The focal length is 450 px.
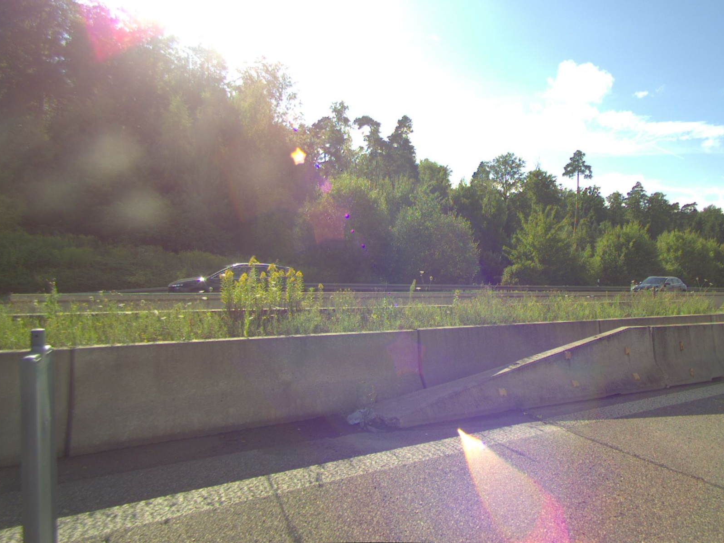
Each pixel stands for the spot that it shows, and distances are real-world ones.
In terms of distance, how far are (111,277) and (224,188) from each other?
21.6 meters

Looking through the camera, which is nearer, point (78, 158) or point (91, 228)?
point (91, 228)

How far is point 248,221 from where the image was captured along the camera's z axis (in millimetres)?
45158

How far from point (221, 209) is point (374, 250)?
19351mm

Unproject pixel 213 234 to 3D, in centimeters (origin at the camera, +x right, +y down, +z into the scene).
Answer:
(-1227, -295, 3763)

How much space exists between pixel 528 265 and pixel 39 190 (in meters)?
40.3

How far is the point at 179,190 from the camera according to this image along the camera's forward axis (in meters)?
41.9

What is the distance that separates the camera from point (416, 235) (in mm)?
31176

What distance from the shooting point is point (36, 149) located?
38.0 metres

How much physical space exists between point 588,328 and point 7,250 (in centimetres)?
2670

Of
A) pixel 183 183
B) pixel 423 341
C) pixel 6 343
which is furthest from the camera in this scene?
pixel 183 183

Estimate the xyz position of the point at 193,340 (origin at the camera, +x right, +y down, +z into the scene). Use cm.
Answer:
(-158, 62, 426)

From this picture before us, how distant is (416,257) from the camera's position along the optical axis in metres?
32.1

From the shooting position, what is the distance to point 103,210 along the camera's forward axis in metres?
34.8

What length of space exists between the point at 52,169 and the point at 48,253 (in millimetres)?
19731

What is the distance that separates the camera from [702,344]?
6707 millimetres

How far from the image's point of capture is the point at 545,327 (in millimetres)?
6468

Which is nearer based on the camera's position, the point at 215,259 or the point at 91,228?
the point at 215,259

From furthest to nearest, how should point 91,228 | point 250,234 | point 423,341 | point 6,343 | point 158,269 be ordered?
point 250,234
point 91,228
point 158,269
point 423,341
point 6,343

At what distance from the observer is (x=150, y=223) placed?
33.2 meters

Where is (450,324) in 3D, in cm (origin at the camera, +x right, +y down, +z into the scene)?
(115, 66, 570)

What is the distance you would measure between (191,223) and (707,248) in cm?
5467

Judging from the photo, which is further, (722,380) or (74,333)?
(722,380)
